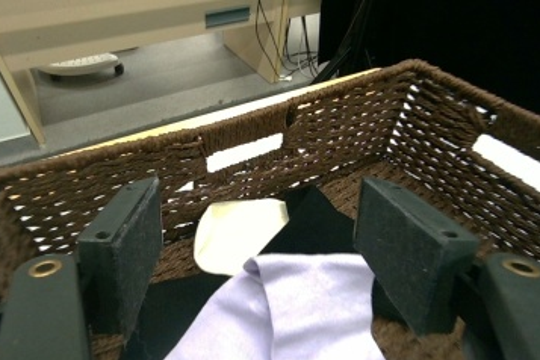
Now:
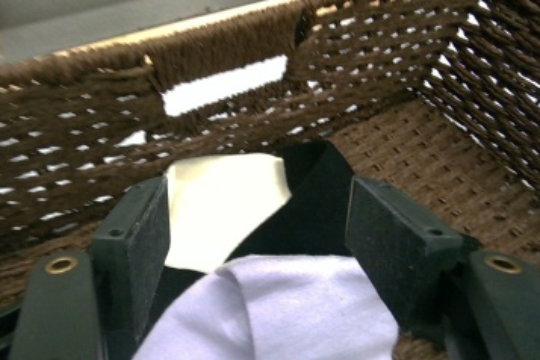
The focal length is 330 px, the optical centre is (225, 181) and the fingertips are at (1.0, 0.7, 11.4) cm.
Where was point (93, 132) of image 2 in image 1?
[163, 181]
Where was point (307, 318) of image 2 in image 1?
[305, 294]
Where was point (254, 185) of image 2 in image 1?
[266, 218]
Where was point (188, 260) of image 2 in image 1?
[221, 268]
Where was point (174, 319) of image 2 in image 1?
[215, 304]
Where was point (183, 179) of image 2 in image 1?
[217, 215]
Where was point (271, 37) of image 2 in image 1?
[271, 122]
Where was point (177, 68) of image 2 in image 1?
[216, 142]
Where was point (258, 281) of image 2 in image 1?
[270, 267]
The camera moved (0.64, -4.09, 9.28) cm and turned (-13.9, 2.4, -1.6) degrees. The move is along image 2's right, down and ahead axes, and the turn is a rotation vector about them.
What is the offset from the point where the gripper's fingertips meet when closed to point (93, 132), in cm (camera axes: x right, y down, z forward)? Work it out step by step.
In image 1: (163, 181)
Lens distortion: small
Without the rotation = (163, 181) rotated by (13.9, -2.4, 1.6) degrees = (148, 97)
Parallax in x = 148 - 93 = 55 px
Pixels from centre = 148 - 225 = -77 px
Depth = (focal length * move right - pixels from centre * move ahead) / parallax = (330 * 0.64 - (-77) * 9.28) / 55 = (211.2 - (-714.56)) / 55 = 925.76 / 55 = 16.8 cm
Right of the camera = (x - centre x) * depth / focal length = (93 - 225) * 16.8 / 330 = -6.7 cm
Down from the camera = (y - centre y) * depth / focal length = (132 - 181) * 16.8 / 330 = -2.5 cm
Offset = (right, down, depth) - fingertips = (-6.7, -2.5, 16.8) - (1.0, 0.7, 11.4) = (-7.7, -3.2, 5.4) cm
Between the fingers? no
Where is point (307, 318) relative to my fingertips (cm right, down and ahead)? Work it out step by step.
In image 1: (305, 294)
Lens distortion: small
Without the rotation = (305, 294) rotated by (13.9, -2.4, 1.6) degrees = (285, 211)
Parallax in y = 211 - 318 = -107 px
Pixels from centre = 211 - 181 = 30 px
Depth = (focal length * move down - pixels from centre * move ahead) / parallax = (330 * (-4.09) - 30 * 9.28) / (-107) = (-1349.7 - 278.4) / (-107) = -1628.1 / (-107) = 15.2 cm
Right of the camera = (x - centre x) * depth / focal length = (307 - 225) * 15.2 / 330 = 3.8 cm
Down from the camera = (y - centre y) * depth / focal length = (318 - 181) * 15.2 / 330 = 6.3 cm
Offset = (right, down, depth) - fingertips = (3.8, 6.3, 15.2) - (1.0, 0.7, 11.4) = (2.8, 5.6, 3.8) cm
Between the fingers? no
